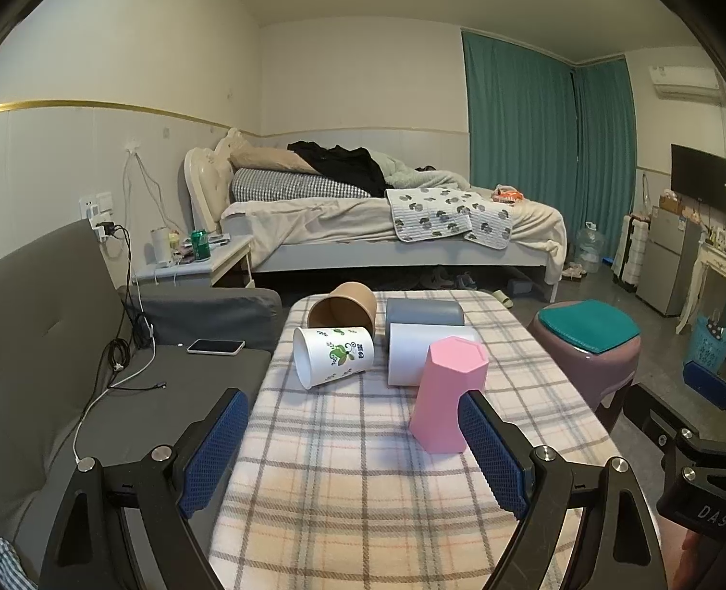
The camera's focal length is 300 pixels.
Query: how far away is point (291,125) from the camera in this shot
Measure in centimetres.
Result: 246.7 centimetres
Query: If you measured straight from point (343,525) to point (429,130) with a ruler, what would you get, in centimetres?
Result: 308.5 centimetres
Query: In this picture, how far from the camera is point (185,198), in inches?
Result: 50.9 inches
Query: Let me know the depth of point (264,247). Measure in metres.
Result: 1.430 metres
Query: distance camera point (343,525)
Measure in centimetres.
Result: 17.5 centimetres
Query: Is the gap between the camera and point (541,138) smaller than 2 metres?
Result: No
